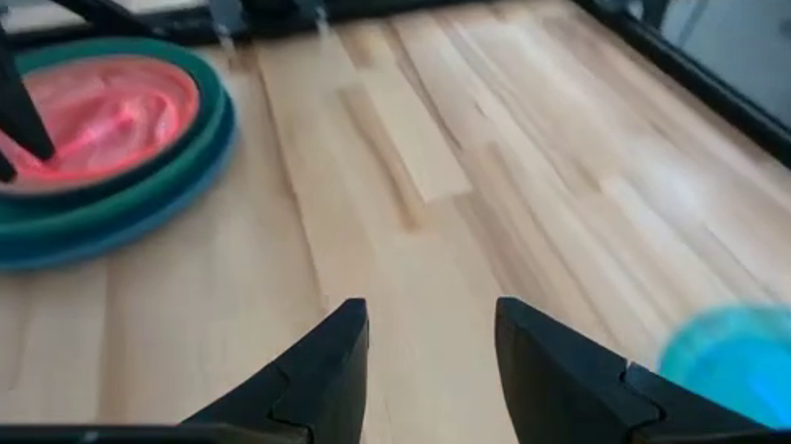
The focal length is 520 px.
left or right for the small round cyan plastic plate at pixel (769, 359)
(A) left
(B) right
B
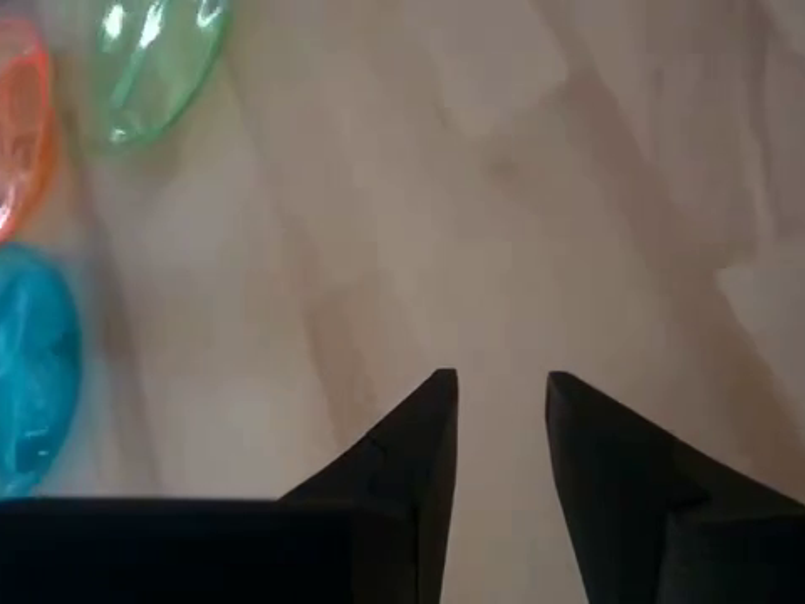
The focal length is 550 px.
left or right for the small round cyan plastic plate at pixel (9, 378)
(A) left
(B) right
A
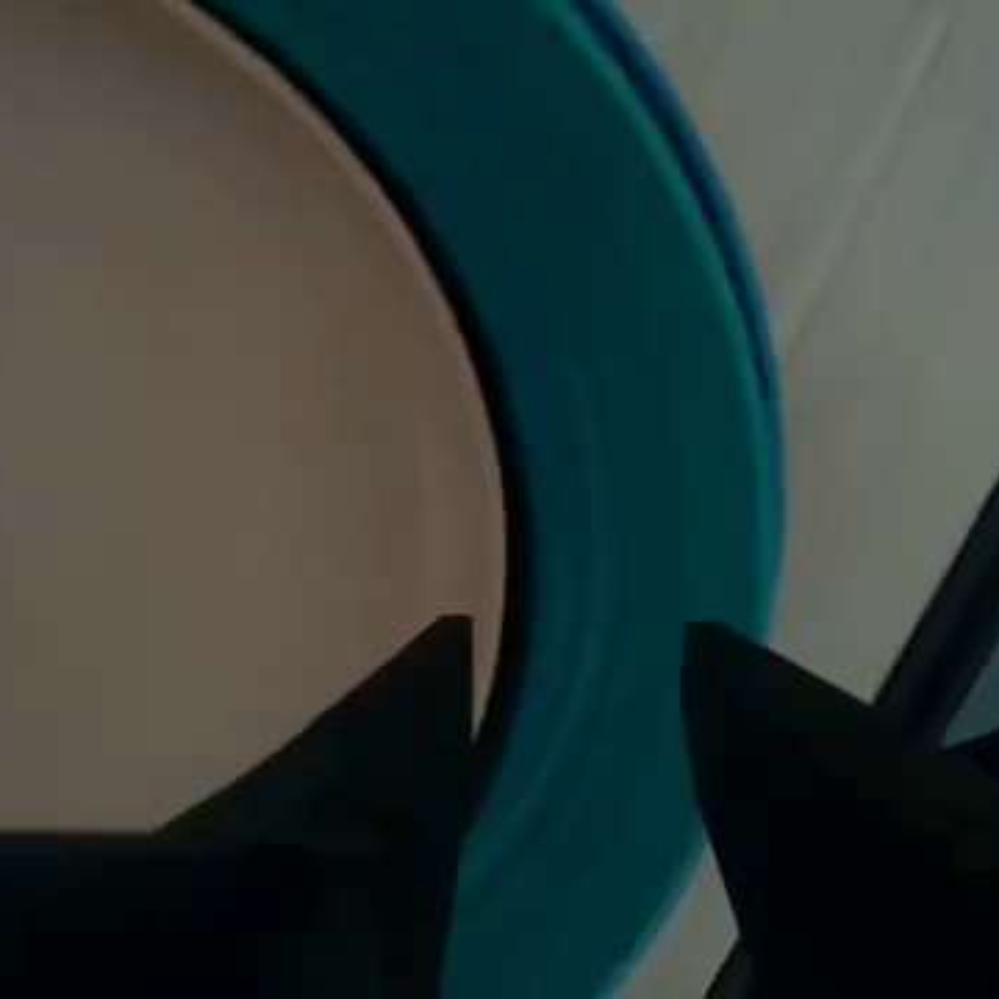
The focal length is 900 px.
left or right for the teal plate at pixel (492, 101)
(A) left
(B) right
A
